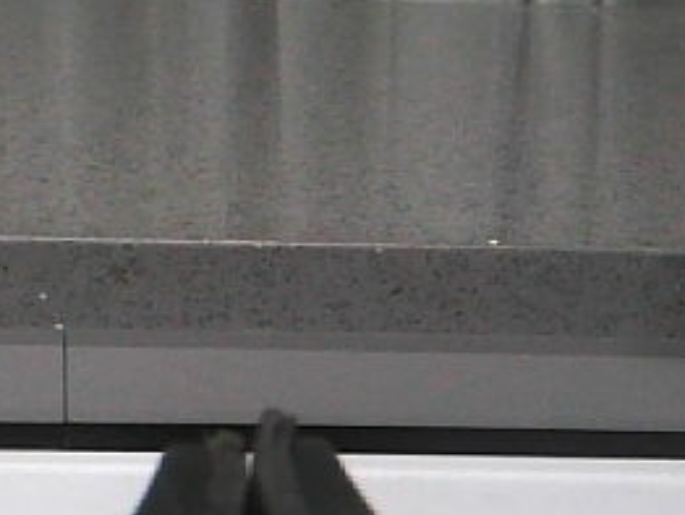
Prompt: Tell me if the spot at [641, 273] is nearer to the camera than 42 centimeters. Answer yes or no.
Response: No.

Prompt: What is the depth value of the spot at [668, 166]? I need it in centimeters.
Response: 64.8 centimeters.

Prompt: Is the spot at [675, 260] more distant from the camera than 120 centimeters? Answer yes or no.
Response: No.

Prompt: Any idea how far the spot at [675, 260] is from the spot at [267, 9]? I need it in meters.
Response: 0.597 meters.

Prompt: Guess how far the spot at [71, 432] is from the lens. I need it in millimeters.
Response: 552 millimeters.

